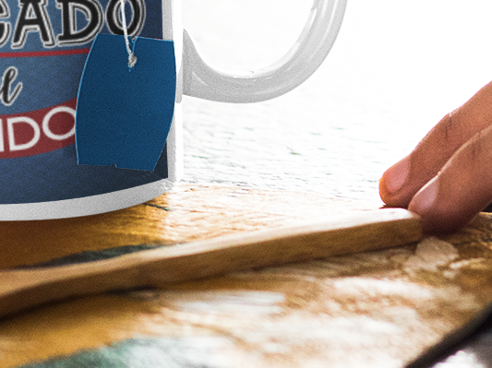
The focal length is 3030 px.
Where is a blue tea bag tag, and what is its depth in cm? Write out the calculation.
Location: (125, 102)
Opposite edges: (111, 166), (138, 37)
Span in pixels = sqrt((138 - 111)^2 + (166 - 37)^2) = 132 px
Physical span: about 3.2 cm
Distance = focal length * physical span / span in pixels = 3030 * 3.2 / 132 = 73.5 cm
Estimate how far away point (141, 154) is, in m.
0.730
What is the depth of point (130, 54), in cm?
72.1
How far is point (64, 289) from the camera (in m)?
0.673
